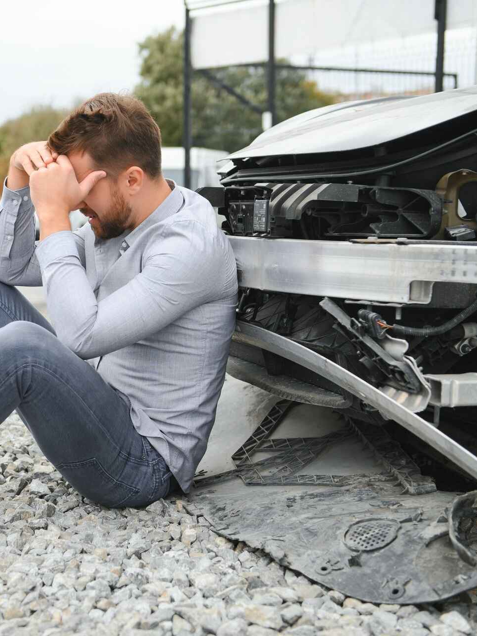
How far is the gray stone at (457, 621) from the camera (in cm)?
212.1
